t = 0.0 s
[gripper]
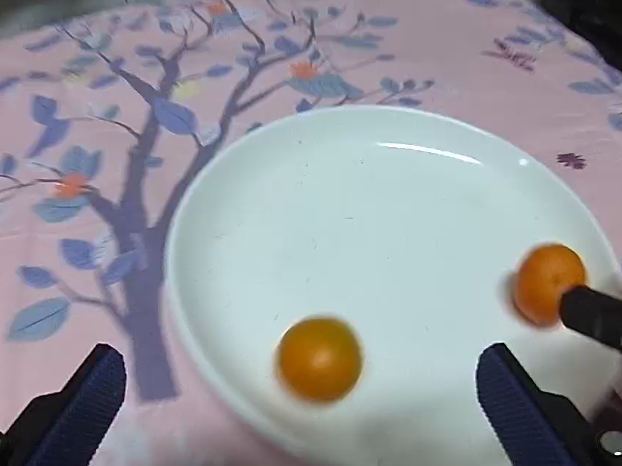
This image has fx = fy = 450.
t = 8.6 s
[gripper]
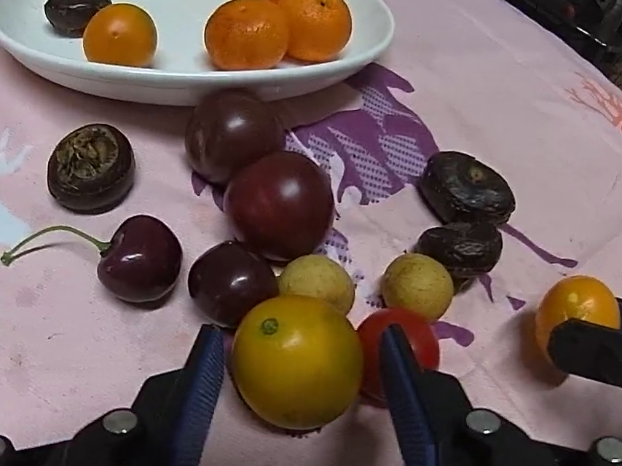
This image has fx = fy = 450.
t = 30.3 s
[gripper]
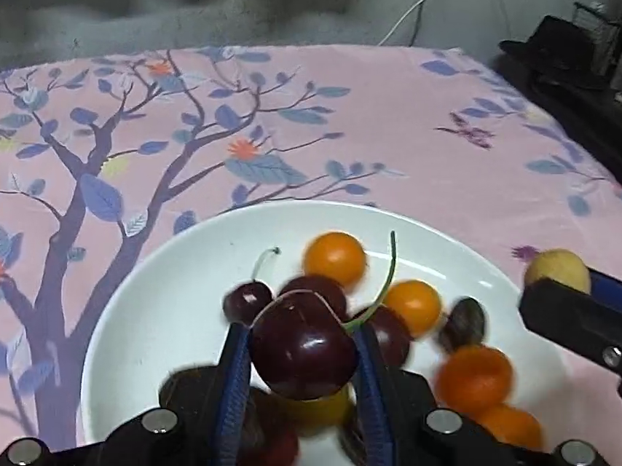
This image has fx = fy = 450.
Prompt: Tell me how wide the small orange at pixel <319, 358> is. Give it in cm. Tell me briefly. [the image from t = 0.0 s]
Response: Close to 3.8 cm.

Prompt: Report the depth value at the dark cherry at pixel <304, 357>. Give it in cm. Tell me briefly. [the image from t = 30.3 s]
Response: About 10.5 cm.

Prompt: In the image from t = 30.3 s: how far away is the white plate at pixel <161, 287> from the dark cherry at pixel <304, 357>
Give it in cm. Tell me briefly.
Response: About 15.5 cm apart.

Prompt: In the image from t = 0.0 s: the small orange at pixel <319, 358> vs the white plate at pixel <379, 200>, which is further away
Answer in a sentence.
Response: My answer is the white plate.

